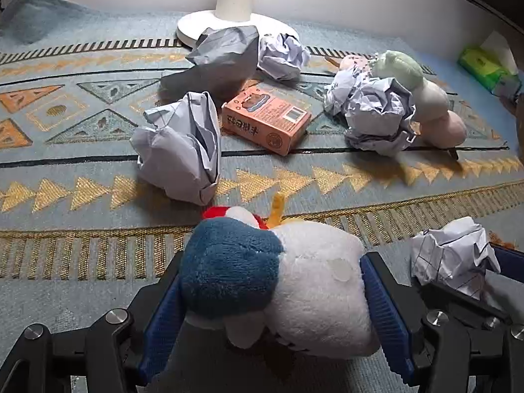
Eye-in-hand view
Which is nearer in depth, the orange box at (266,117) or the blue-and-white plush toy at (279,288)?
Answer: The blue-and-white plush toy.
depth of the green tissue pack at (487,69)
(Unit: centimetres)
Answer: 51.7 cm.
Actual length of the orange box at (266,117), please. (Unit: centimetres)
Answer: 5.9 cm.
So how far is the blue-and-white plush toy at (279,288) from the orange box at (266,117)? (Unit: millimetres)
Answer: 144 mm.
